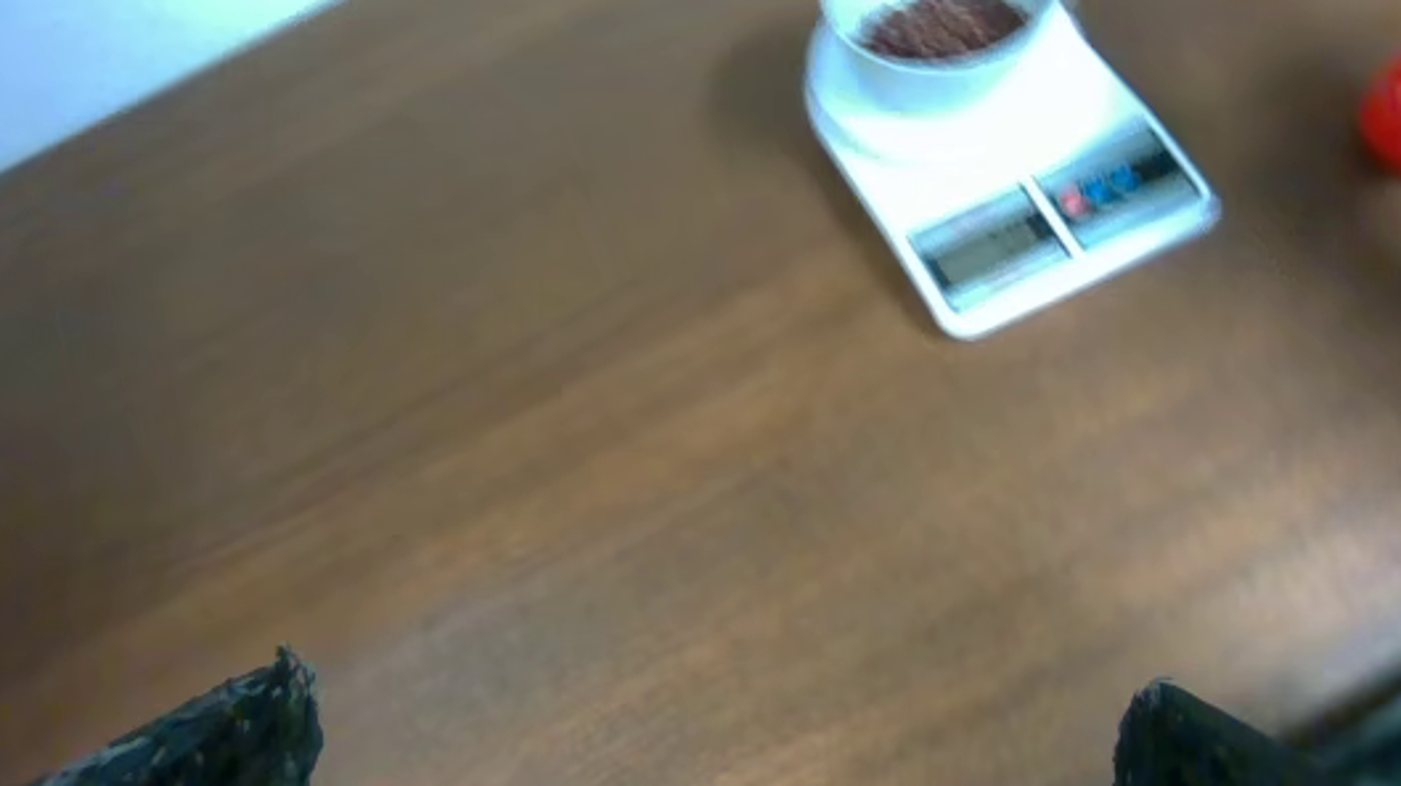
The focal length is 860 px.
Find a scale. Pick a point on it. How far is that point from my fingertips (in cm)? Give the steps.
Where the fingertips would meet: at (724, 723), depth ≈ 9.5 cm
Scale: at (1028, 189), depth ≈ 44.9 cm
Forward = object depth - fingertip depth = 44.9 - 9.5 = 35.4 cm
Right of the fingertips ≈ 15.6 cm
Down from the fingertips ≈ -15.4 cm
Total distance = √(forward² + right² + down²) = √(35.4² + 15.6² + (-15.4)²) = 41.6 cm
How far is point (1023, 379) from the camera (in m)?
0.429
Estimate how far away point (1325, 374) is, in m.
0.402
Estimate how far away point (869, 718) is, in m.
0.378
